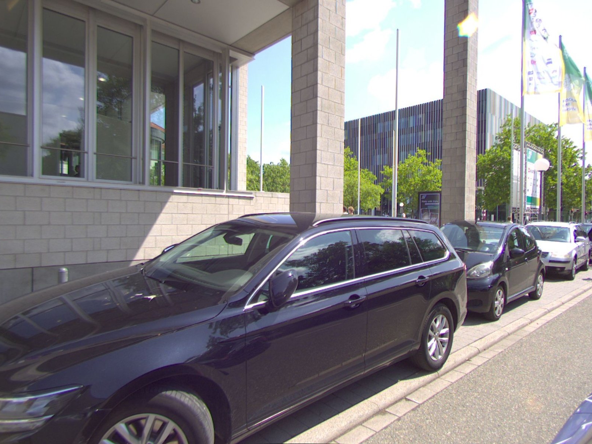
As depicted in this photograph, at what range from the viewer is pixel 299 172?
6.01 metres

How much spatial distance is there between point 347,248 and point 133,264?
71.5 inches

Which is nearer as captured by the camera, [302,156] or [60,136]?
[302,156]

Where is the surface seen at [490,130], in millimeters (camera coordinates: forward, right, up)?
(75843, 40598, 18484)

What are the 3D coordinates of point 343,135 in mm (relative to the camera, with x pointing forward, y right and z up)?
(6095, 788, 1386)

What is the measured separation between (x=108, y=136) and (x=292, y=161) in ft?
13.1

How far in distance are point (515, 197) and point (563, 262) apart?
1143 cm

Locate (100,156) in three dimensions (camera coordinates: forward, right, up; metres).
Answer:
(7.27, -3.84, 1.24)

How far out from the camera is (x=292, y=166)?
6135mm

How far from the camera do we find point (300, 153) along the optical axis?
5991mm

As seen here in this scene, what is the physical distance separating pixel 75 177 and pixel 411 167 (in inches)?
1766

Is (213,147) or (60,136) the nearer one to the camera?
(60,136)

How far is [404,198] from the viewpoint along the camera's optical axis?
47.0m

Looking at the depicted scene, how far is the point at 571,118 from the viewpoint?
16.4m

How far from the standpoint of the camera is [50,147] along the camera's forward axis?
247 inches

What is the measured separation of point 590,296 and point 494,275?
384cm

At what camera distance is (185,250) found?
3.37 metres

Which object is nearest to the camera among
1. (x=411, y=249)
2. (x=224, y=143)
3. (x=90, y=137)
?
(x=411, y=249)

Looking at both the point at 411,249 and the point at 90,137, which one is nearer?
the point at 411,249

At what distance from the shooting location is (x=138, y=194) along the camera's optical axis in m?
6.46

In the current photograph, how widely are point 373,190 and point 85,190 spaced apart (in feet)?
112

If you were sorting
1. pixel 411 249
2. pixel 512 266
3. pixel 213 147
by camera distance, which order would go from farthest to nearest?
1. pixel 213 147
2. pixel 512 266
3. pixel 411 249

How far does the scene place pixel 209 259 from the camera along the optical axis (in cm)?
368
